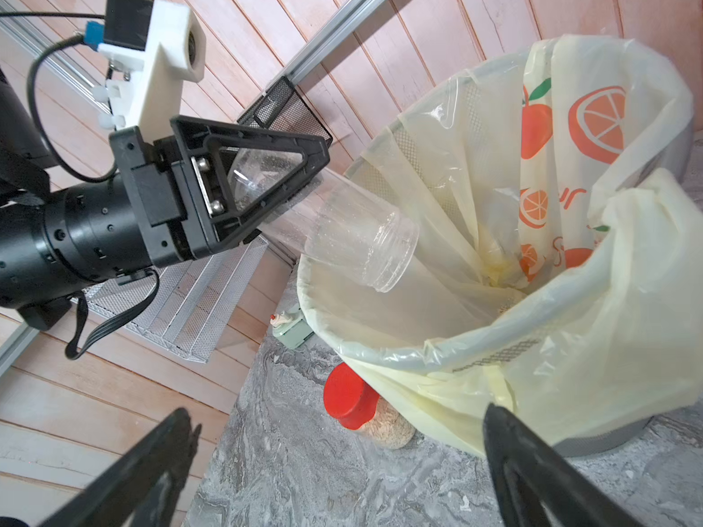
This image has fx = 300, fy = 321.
The horizontal offset in the image from the tool tip to the red lid at <348, 395> is 6 mm right.
The yellowish bag at <600, 352> lies to the gripper's right.
The TCP, moving up or down in the tool frame to center on the yellowish bag at <600, 352>, needs to go 4 mm up.
Counting only the direction the gripper points, the red lid at <348, 395> is ahead of the jaw tips by 191 mm.
Counting only the direction the gripper points, the yellowish bag at <600, 352> is ahead of the jaw tips by 27 mm.
